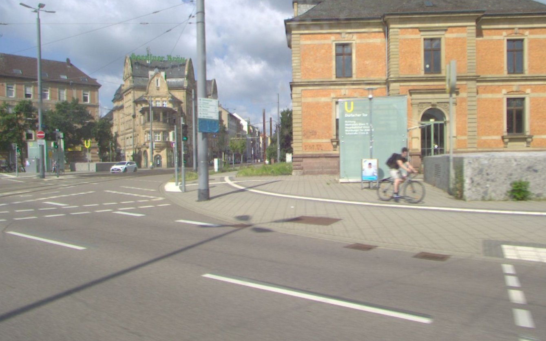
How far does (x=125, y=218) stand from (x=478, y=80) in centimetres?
2640

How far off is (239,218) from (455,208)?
19.8ft

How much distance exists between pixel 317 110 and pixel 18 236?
910 inches

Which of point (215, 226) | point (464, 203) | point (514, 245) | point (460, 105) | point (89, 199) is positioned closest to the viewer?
point (514, 245)

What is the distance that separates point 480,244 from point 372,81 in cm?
2288

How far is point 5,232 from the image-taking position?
8892 millimetres

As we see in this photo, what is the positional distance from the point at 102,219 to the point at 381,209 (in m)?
7.72

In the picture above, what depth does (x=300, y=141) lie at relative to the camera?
96.1 ft

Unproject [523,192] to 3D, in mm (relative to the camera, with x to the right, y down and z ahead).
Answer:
(7536, 627, 11763)

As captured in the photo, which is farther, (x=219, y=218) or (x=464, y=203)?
(x=464, y=203)

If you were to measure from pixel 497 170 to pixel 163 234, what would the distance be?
9908 millimetres

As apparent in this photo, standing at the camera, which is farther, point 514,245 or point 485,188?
point 485,188

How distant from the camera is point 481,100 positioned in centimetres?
2828

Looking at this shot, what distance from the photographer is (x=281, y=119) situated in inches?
2878

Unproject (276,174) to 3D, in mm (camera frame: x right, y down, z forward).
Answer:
(253, 268, 29611)

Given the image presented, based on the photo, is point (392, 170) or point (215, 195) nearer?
point (392, 170)

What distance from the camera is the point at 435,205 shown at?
11.7m

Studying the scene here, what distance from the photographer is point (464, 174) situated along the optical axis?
12.2m

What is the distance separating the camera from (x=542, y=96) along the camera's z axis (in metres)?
27.9

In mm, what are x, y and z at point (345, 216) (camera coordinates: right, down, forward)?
(1938, 1177, 10622)

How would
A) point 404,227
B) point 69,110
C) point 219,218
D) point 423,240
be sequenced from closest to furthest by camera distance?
point 423,240 → point 404,227 → point 219,218 → point 69,110

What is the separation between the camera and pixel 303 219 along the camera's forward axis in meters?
10.5

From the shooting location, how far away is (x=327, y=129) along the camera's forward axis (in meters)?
29.2
